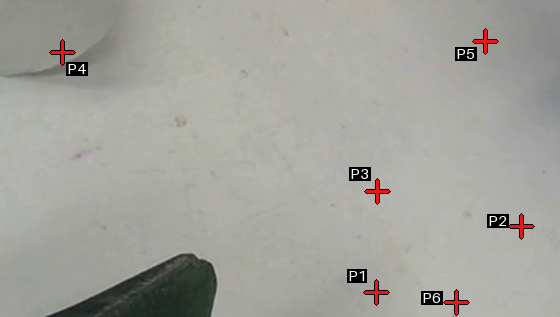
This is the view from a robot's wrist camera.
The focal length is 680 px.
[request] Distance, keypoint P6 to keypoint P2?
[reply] 0.066 meters
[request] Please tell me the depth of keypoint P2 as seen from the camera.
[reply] 0.346 meters
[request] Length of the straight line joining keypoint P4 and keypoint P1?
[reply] 0.158 meters
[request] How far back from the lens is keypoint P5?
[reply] 0.412 meters
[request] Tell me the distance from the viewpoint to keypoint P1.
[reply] 0.299 meters
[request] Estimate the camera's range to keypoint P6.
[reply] 0.309 meters
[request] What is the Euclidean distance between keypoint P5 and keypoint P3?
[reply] 0.147 meters
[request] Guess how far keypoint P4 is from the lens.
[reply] 0.283 meters
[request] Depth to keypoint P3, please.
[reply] 0.326 meters
